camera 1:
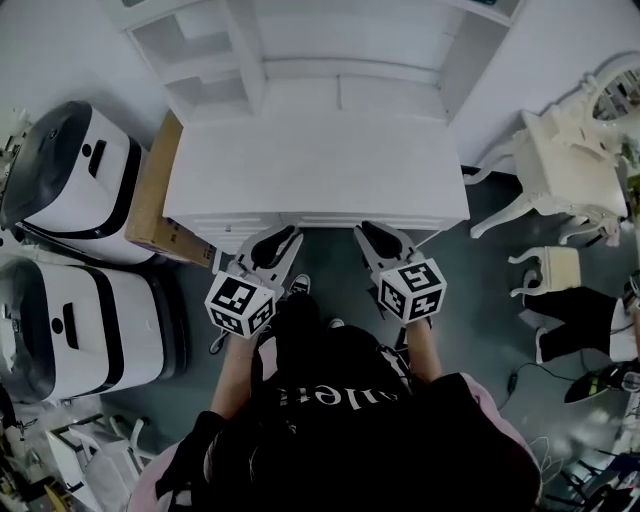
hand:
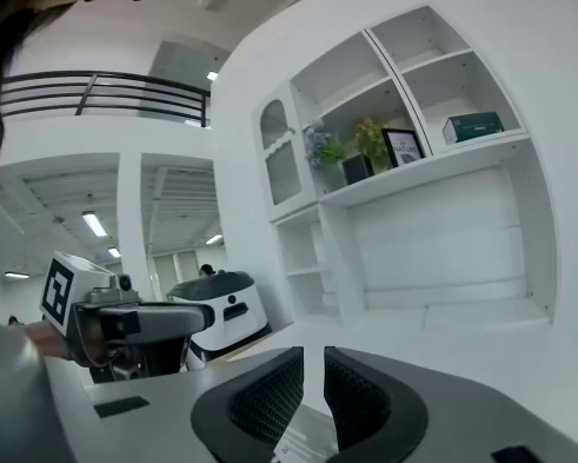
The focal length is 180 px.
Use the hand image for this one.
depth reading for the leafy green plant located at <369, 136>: 61.1 centimeters
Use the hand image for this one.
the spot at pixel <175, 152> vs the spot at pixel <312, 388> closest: The spot at pixel <312, 388>
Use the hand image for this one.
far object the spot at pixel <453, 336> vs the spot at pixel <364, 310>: The spot at pixel <364, 310>
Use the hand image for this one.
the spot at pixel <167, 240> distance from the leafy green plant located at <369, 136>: 641.7 centimeters
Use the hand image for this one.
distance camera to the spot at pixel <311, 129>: 58.6 centimeters
